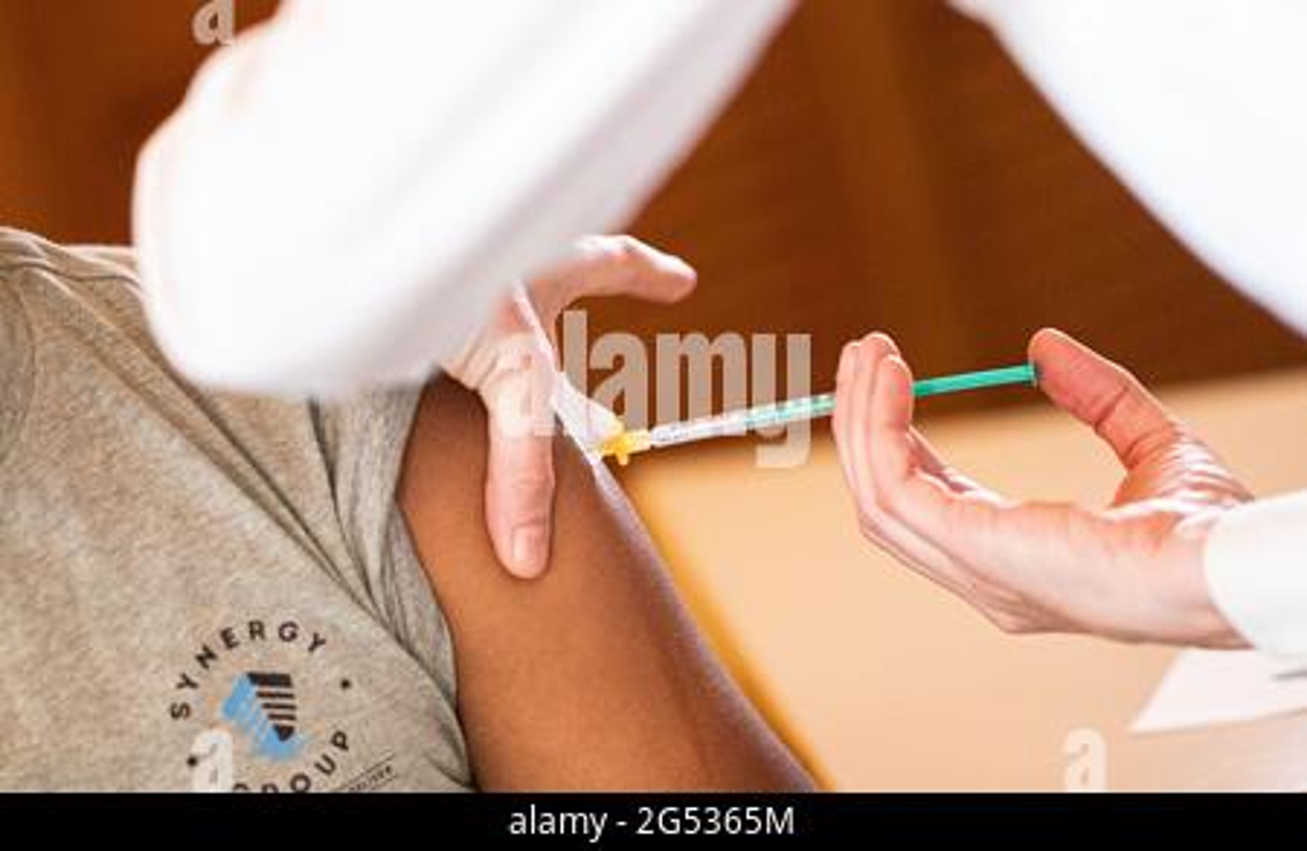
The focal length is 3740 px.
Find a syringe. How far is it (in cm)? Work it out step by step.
Position in the image: (791, 416)
Edge pixels: (599, 451), (1035, 370)
Size in the image = sqrt((1035 - 599)^2 + (451 - 370)^2) = 443 px
Real size ≈ 14.5 cm
Distance from the camera = focal length * real size / size in the image = 3740 * 14.5 / 443 = 122.4 cm
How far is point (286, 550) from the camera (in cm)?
114.7
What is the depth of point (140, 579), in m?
1.14
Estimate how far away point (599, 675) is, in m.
1.16
